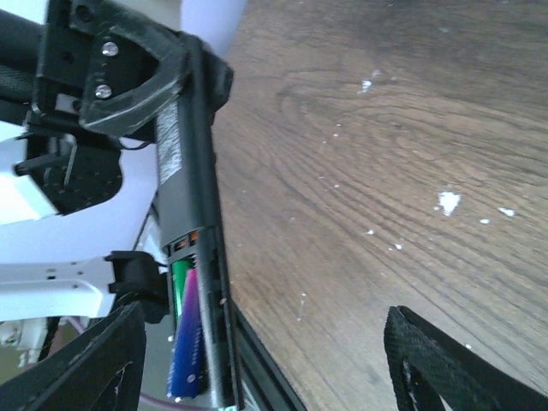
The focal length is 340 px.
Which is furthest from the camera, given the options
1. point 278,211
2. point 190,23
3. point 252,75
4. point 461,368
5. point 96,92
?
point 190,23

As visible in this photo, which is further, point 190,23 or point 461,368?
point 190,23

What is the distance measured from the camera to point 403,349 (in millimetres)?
66

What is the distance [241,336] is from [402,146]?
31.4 centimetres

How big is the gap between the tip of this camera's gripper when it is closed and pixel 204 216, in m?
0.049

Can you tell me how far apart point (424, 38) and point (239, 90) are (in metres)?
0.314

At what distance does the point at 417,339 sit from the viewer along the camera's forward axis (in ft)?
0.233

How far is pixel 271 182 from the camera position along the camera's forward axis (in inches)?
18.05

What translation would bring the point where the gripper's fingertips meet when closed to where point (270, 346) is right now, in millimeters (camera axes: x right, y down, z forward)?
(-4, 138, 311)

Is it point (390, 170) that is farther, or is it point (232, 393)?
point (390, 170)

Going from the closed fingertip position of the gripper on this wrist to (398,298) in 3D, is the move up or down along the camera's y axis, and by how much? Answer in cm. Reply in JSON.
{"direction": "down", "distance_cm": 4.9}

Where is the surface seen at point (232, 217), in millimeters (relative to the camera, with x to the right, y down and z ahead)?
(-61, 18, 512)

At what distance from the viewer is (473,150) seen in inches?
10.84

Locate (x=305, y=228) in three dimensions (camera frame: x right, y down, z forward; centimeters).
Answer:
(3.9, 2.7, 39.7)

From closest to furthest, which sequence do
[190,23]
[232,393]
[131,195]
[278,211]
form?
1. [232,393]
2. [278,211]
3. [190,23]
4. [131,195]

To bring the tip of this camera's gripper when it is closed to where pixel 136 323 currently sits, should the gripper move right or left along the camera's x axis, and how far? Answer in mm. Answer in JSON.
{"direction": "left", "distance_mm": 35}

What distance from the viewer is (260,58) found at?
1.741 feet

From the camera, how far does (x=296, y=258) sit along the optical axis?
1.310ft

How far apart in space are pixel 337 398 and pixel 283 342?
0.087 m

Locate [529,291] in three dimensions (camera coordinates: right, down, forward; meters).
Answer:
(0.181, 0.060, 0.232)

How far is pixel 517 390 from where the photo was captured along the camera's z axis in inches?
2.10

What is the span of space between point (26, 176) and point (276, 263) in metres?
0.274

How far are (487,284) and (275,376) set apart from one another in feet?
0.840

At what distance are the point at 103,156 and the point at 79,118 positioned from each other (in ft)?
0.301

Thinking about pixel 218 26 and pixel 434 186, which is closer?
pixel 434 186

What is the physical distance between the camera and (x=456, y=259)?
27.0cm

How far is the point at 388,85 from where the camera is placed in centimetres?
34.7
